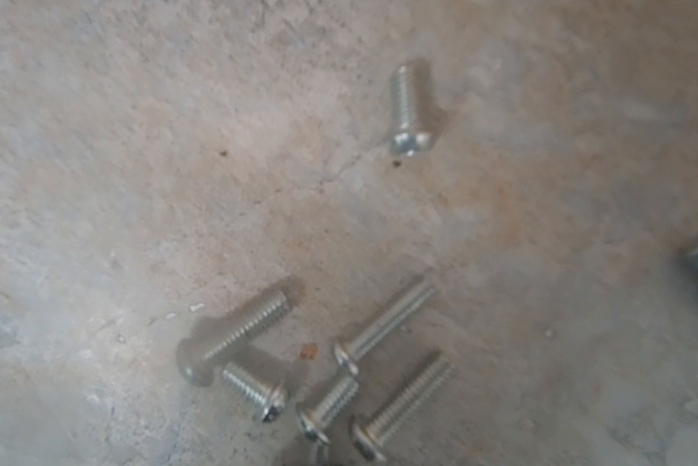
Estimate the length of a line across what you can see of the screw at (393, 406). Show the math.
Actual size: about 2.4 cm
Edges: (359, 451), (436, 351)
Size in the image = sqrt((436 - 359)^2 + (451 - 351)^2) = 126 px
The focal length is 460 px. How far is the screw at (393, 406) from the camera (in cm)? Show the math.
Depth = focal length * actual size / size in the image = 460 * 2.4 / 126 = 8.8 cm
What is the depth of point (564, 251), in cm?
8.7
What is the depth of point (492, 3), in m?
0.081
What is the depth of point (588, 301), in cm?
8.8
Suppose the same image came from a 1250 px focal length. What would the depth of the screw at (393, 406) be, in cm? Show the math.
Depth = focal length * actual size / size in the image = 1250 * 2.4 / 126 = 23.8 cm
